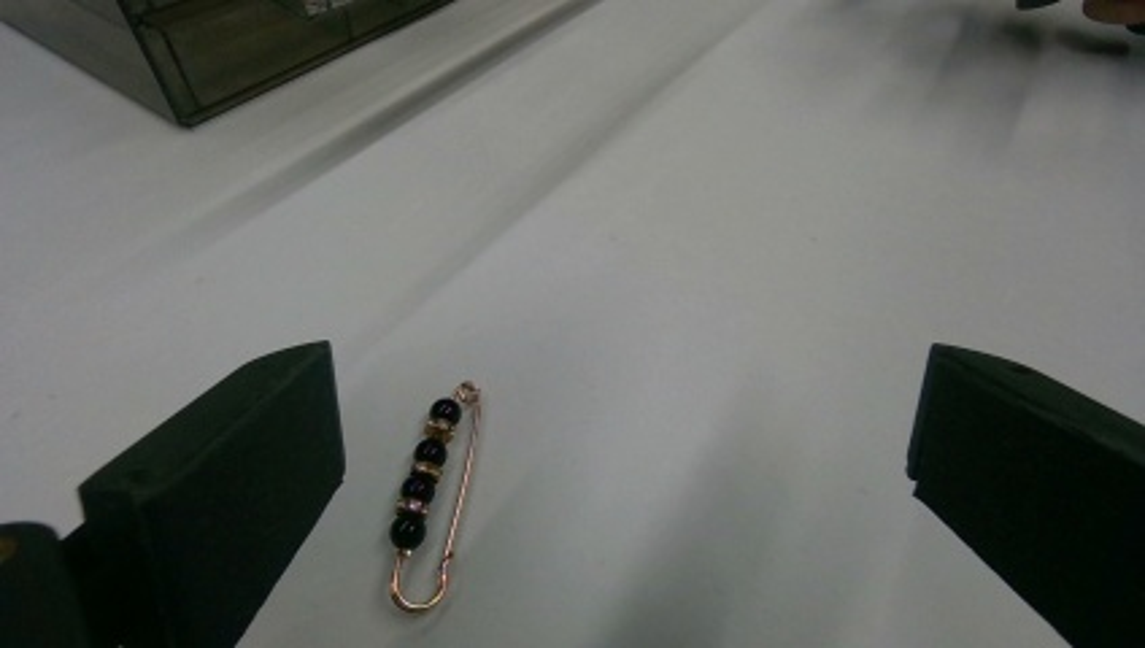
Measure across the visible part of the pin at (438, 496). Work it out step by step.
Physical span: about 1.4 cm
Edges: (404, 489), (462, 502)
Span in pixels = sqrt((462 - 404)^2 + (502 - 489)^2) = 59 px
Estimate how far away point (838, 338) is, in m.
0.177
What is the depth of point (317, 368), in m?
0.082
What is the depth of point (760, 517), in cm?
14.0
